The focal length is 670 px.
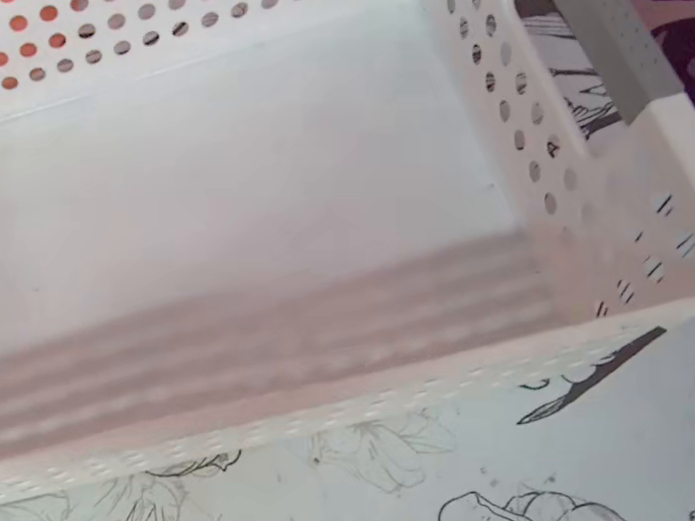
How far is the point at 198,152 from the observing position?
0.330 m

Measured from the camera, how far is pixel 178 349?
286 millimetres

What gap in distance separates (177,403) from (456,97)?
189 millimetres

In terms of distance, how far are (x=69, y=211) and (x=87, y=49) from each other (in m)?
0.076

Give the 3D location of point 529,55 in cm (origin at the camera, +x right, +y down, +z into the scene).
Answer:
(6.4, -7.3, 31.6)

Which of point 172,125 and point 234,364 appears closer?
point 234,364

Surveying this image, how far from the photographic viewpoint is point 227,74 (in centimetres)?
35.1

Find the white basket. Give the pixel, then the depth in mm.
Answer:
(211, 210), 317 mm

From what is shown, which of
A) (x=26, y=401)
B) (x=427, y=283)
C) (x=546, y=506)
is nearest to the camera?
(x=26, y=401)

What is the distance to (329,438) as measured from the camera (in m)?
0.281

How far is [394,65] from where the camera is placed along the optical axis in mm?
364

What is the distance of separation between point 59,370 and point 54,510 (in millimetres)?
57

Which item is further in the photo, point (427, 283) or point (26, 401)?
point (427, 283)

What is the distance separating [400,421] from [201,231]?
0.376 feet

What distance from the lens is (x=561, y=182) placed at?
31.0 cm

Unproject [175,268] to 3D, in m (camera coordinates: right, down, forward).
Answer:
(-0.076, 0.002, 0.302)

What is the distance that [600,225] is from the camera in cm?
29.5

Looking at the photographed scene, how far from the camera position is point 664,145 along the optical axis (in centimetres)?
26.2
